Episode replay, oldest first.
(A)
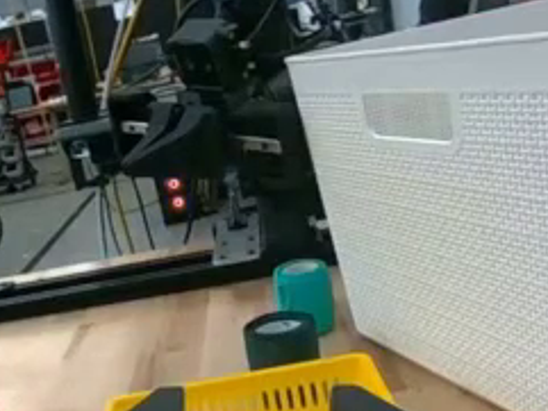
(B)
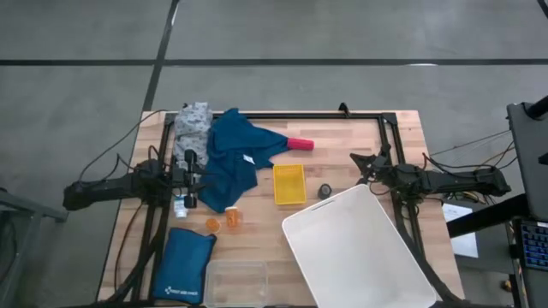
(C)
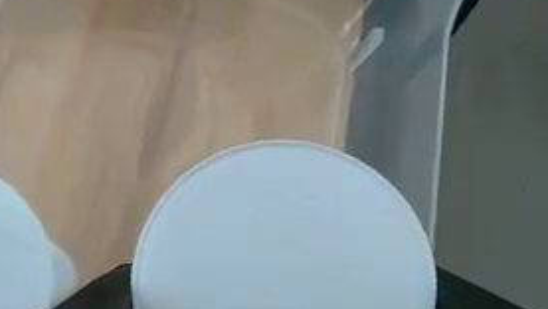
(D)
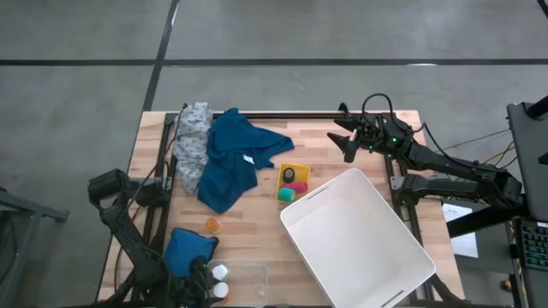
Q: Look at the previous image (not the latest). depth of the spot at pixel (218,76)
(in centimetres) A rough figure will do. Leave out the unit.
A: 22
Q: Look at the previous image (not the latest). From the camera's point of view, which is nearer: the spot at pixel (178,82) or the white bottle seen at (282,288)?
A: white bottle seen at (282,288)
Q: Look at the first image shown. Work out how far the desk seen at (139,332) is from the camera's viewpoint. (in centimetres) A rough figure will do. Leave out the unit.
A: 70
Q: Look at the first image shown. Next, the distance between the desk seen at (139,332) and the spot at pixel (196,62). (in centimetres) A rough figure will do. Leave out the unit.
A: 26
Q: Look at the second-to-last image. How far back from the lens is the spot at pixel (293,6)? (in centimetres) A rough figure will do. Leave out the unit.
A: 24
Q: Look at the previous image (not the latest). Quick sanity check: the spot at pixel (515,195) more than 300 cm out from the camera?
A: No
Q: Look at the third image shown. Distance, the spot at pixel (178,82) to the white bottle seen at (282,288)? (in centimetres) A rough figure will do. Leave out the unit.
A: 13
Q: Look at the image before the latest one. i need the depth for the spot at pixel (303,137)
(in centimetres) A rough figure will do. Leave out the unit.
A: 22
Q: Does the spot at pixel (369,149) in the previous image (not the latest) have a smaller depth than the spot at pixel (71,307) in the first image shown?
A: Yes
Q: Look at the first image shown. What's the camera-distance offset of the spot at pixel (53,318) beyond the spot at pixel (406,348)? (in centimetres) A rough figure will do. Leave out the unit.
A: 28
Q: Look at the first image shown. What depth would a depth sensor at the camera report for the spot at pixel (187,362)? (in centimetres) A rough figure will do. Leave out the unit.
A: 60
